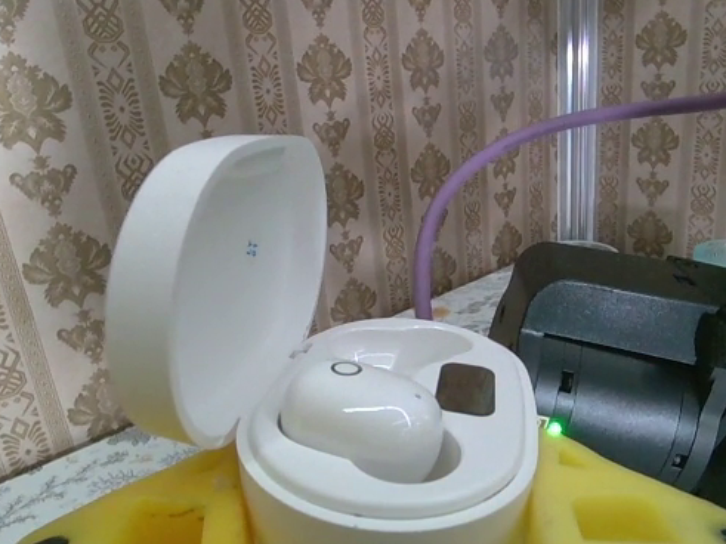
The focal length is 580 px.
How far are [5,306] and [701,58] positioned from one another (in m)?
0.814

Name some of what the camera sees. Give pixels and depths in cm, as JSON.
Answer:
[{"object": "charging case", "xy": [383, 487], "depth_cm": 6.2}]

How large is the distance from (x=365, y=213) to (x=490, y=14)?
1.029ft

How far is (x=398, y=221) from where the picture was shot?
0.709 metres

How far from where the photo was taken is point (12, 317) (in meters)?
0.478

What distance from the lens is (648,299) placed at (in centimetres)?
15.2

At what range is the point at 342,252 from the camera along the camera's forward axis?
666 millimetres

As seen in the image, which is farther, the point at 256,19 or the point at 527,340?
the point at 256,19

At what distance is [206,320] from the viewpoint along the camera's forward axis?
0.261ft

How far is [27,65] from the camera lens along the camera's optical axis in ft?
1.466

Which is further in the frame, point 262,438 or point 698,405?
point 698,405

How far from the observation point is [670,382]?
6.17 inches

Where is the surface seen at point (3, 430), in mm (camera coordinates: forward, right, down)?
(493, -301, 133)

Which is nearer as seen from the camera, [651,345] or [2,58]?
[651,345]

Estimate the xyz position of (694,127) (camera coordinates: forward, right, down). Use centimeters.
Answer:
(73.6, 43.7, -19.0)

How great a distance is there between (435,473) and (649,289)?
114mm

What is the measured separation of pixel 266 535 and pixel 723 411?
0.449 feet

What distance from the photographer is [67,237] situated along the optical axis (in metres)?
0.490
